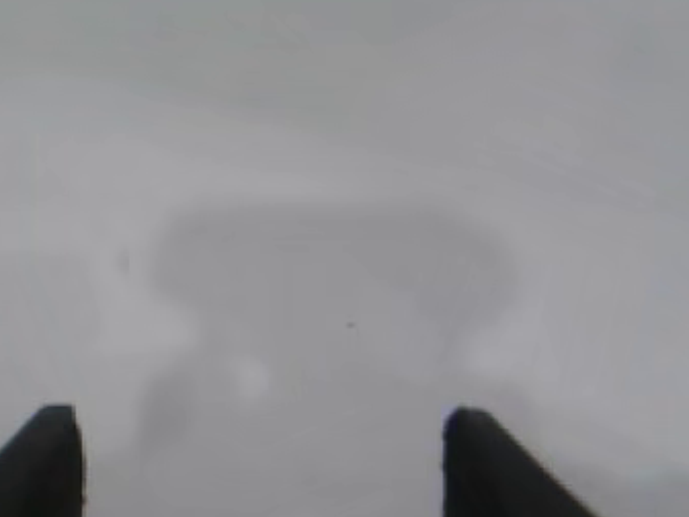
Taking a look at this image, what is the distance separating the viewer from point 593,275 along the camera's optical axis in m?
0.290

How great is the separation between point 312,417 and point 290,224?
5.3 centimetres

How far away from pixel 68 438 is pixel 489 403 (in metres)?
0.184

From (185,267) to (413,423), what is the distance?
0.243 ft

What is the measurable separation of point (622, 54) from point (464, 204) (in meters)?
0.064

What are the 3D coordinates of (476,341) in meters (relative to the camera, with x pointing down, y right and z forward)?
(0.022, 0.035, 0.285)

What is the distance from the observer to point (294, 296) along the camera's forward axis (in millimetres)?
286

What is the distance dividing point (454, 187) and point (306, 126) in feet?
0.148

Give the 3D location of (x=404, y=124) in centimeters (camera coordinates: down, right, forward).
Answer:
(-3.8, 1.7, 29.9)

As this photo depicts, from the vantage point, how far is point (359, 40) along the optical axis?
1.002ft

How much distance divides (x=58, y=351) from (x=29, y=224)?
0.037m

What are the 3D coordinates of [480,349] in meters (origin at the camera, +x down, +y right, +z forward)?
(0.024, 0.036, 0.284)

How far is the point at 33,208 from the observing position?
0.291 m

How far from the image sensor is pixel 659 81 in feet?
0.995

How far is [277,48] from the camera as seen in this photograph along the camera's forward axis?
304mm

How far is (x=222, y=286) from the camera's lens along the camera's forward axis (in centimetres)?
28.6

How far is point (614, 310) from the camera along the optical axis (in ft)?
0.943

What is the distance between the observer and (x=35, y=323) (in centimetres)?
28.3
